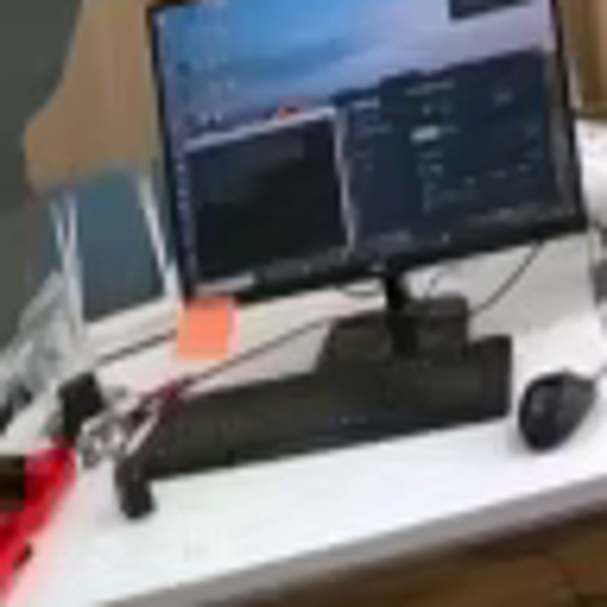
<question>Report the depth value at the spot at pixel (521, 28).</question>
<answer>1066 mm</answer>
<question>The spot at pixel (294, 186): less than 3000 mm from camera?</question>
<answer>Yes</answer>
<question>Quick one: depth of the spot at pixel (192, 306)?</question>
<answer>1223 mm</answer>
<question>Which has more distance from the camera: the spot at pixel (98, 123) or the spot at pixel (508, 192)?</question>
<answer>The spot at pixel (98, 123)</answer>
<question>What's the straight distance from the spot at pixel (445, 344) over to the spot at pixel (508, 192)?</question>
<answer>167 mm</answer>
